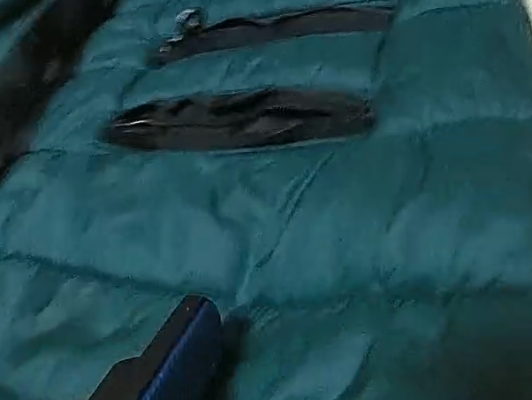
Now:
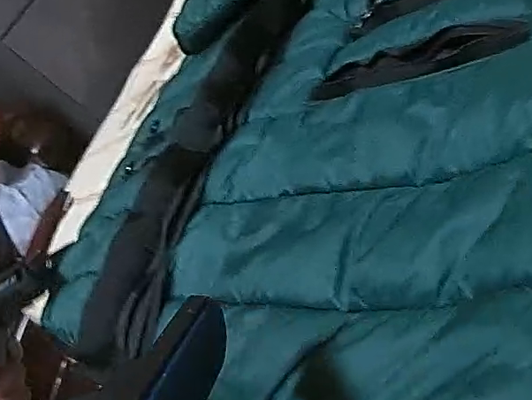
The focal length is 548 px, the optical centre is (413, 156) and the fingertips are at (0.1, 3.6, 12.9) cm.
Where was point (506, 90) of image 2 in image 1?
[349, 205]
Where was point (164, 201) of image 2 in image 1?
out of view
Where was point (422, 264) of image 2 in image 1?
out of view
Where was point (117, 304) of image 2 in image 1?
out of view
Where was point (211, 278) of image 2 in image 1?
out of view
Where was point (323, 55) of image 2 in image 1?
[120, 80]
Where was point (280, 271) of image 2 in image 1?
[70, 387]
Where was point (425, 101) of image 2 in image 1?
[245, 190]
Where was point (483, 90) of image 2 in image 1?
[319, 196]
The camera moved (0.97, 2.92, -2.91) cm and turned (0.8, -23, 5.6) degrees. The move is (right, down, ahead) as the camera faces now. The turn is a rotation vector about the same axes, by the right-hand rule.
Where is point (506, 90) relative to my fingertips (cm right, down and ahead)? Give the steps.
Match in image 1: (349, 205)
Lens distortion: small
With the camera's turn undone = (349, 205) rotated by (-0.8, 23, -5.6) degrees = (579, 210)
Parallax in y = 210 - 90 = 120 px
Pixels from centre = 210 - 156 = 54 px
Depth = (focal length * move down - pixels from centre * move ahead) / parallax = (548 * 2.92 - 54 * (-2.91)) / 120 = (1600.16 - (-157.14)) / 120 = 1757.3 / 120 = 14.6 cm
Right of the camera = (x - centre x) * depth / focal length = (506 - 413) * 14.6 / 548 = 2.5 cm
Down from the camera = (y - centre y) * depth / focal length = (90 - 156) * 14.6 / 548 = -1.8 cm
Offset = (right, down, depth) - fingertips = (2.5, -1.8, 14.6) - (0.1, 3.6, 12.9) = (2.4, -5.4, 1.7) cm
Is that point where the fingertips would close? no
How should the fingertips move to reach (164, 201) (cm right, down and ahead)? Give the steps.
Match in image 1: out of view, so can't triangulate
Depth by eye: about 26.6 cm
Right of the camera: about -13.0 cm
Down from the camera: about 2.4 cm
Offset = (right, down, depth) - fingertips = (-13.0, 2.4, 26.6) - (0.1, 3.6, 12.9) = (-13.1, -1.2, 13.7) cm
Is that point where the fingertips would close? no
